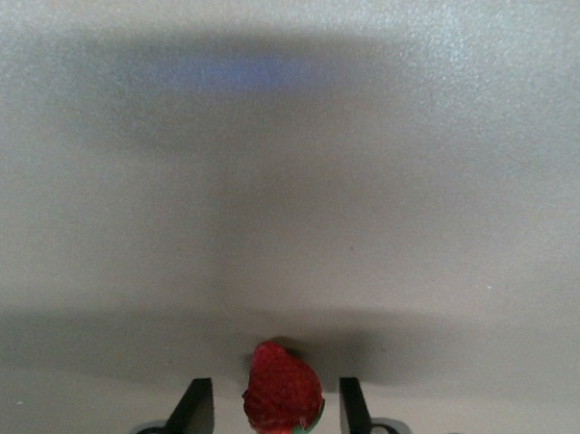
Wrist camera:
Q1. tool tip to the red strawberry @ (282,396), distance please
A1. It's 0.017 m.

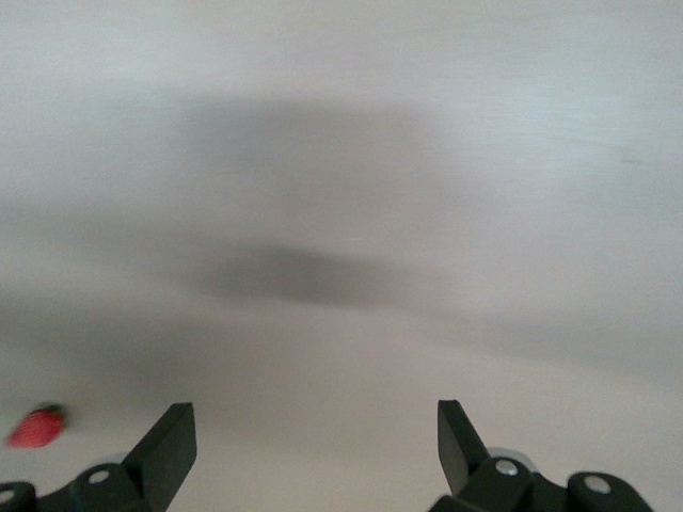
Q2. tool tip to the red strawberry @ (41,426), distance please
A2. It's 0.305 m.

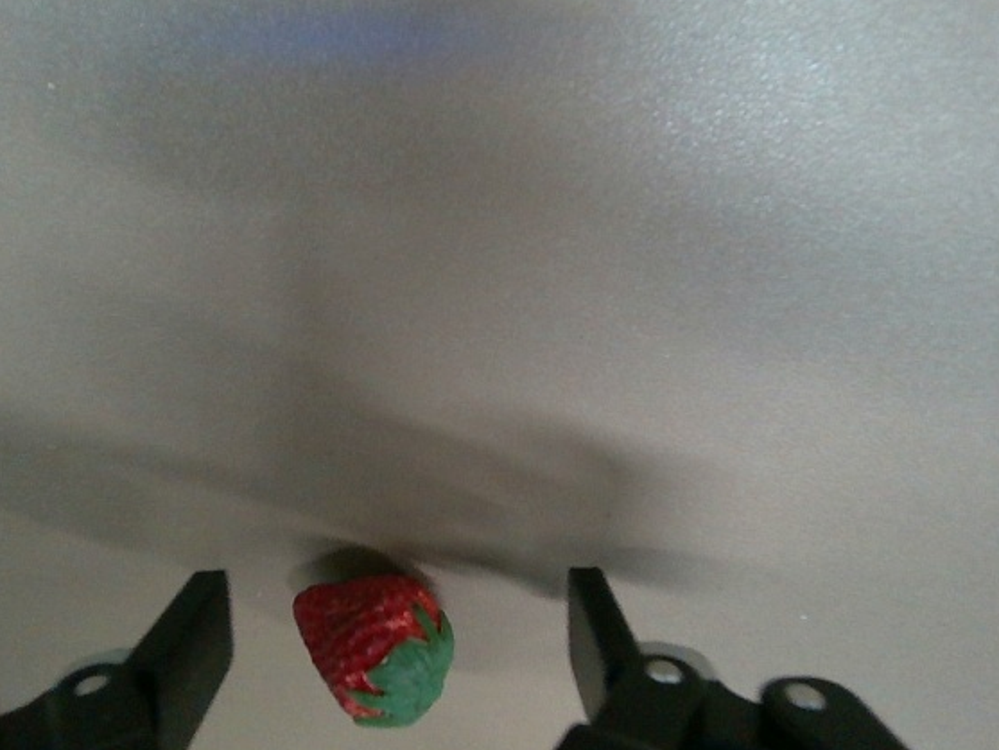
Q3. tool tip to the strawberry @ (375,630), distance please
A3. It's 0.016 m.

